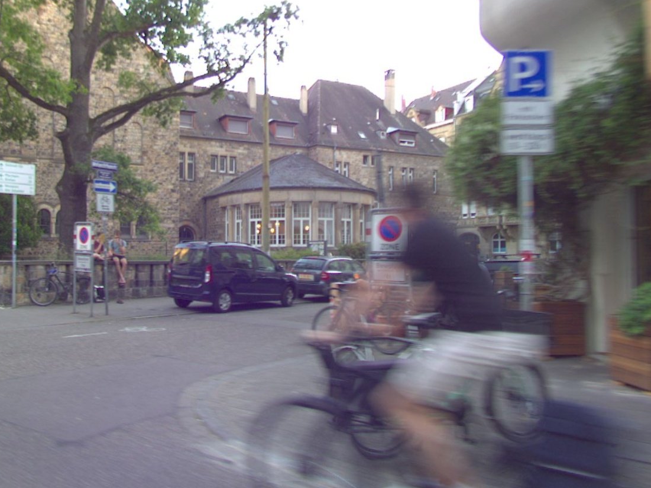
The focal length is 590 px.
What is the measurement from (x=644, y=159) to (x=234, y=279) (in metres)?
10.5

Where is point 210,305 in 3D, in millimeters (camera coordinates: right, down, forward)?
(-3367, 1750, 16896)

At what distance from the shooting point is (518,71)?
214 inches

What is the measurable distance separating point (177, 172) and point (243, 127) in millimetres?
7645

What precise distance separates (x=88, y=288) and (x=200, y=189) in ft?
79.4

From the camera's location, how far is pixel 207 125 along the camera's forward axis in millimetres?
40643

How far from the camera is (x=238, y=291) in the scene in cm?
1545

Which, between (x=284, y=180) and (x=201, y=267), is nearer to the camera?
(x=201, y=267)

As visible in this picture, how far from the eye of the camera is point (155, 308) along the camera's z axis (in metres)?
15.4

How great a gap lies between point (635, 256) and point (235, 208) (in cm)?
2980

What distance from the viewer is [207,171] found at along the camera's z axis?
129ft

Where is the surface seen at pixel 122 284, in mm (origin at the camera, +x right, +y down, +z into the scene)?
(-5793, 1137, 16101)

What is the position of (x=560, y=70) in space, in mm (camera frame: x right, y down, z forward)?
(1965, -1446, 5434)

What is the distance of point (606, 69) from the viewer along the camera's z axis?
21.9ft

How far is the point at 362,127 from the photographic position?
47930 millimetres

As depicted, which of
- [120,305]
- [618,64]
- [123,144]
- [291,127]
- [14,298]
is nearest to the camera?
[618,64]

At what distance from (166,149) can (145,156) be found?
1.49m

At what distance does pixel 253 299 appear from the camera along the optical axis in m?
15.9

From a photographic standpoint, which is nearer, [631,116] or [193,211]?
[631,116]

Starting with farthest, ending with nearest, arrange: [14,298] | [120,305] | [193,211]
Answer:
[193,211] > [120,305] > [14,298]

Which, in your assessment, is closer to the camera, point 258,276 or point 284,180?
point 258,276

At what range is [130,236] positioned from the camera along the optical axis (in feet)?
113

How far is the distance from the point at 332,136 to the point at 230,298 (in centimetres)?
3099
